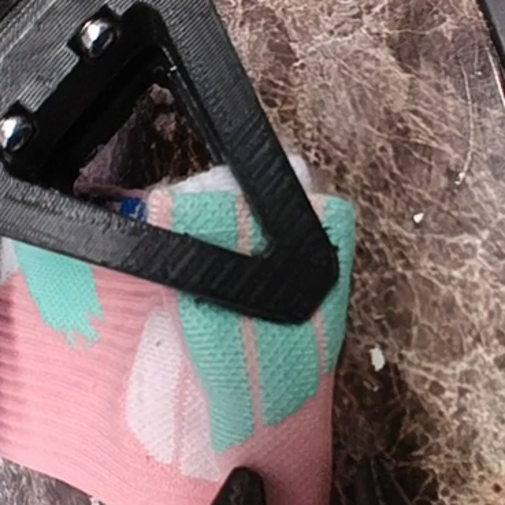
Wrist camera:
Input: My hand camera: how far up or down to the pink sock at pixel <127, 389> from my aim in m?
Output: Roughly 0.007 metres up.
Input: Would a 0.008 metres advance of the TCP along its approach vector fall short of the pink sock at pixel <127, 389>?
Output: Yep
Input: The gripper needs to line up with the pink sock at pixel <127, 389>; what side-to-side move does that take in m?
Output: Approximately 0.043 metres left.
